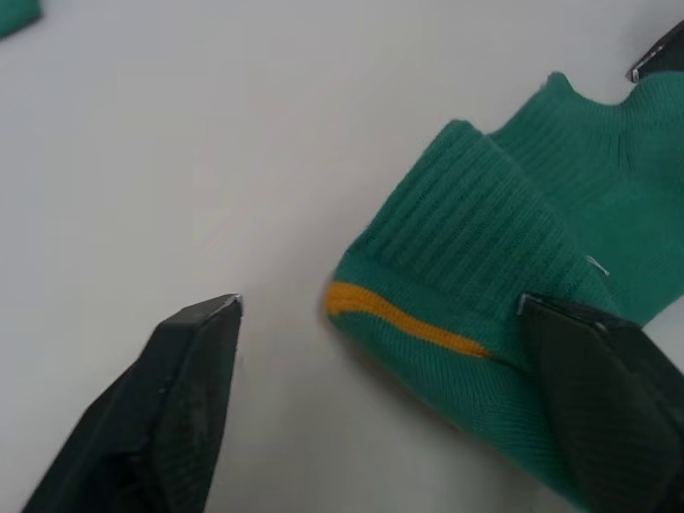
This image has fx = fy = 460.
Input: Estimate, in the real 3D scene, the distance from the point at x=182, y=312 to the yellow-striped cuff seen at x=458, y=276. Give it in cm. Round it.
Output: approximately 6cm
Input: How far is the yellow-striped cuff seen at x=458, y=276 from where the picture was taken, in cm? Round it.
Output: approximately 10cm
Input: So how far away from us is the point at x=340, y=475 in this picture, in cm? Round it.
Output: approximately 10cm
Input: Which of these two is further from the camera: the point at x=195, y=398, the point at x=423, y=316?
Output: the point at x=423, y=316
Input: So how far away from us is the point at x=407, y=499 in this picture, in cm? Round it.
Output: approximately 10cm
